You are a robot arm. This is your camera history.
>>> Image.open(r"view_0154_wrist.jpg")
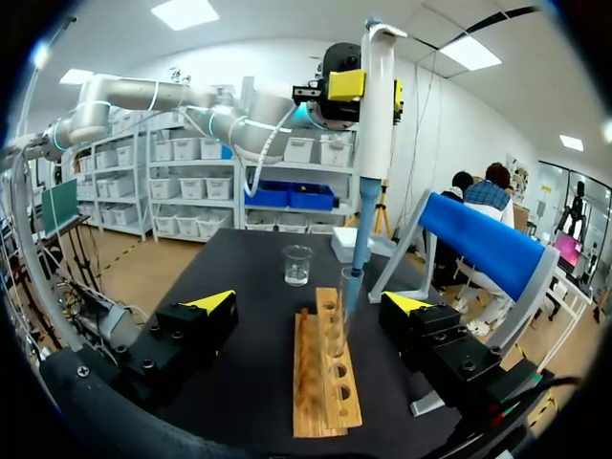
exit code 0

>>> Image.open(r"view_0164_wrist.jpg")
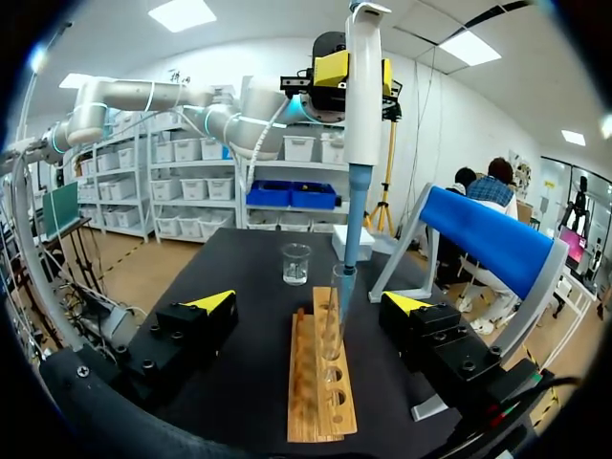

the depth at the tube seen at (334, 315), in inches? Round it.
7 inches
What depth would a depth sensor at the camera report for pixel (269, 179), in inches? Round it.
93 inches
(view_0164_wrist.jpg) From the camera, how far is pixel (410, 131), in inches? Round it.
86 inches
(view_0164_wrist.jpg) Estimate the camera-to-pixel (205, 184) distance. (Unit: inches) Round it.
74 inches
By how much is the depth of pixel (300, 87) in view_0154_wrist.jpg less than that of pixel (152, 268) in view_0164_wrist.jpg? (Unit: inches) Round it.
53 inches
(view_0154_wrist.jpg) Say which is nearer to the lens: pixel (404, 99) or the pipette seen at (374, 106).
the pipette seen at (374, 106)
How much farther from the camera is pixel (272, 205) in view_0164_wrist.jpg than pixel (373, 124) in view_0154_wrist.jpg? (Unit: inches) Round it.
68 inches
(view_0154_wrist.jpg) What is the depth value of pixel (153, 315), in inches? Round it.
11 inches
